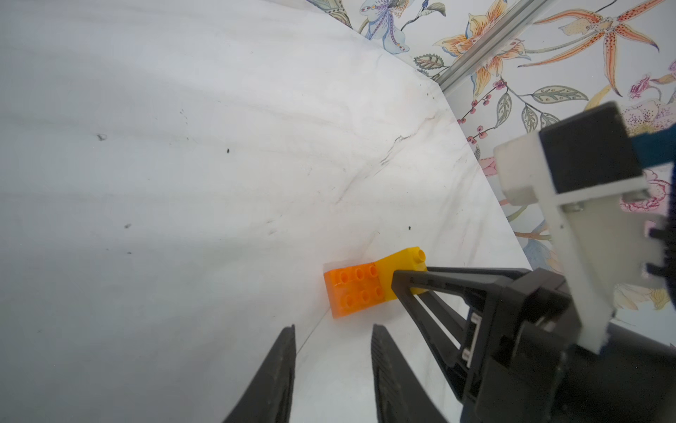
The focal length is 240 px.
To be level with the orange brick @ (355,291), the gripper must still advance 0.07 meters.
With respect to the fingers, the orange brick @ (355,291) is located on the right.
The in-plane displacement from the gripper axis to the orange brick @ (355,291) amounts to 0.02 meters to the right and 0.05 meters down.
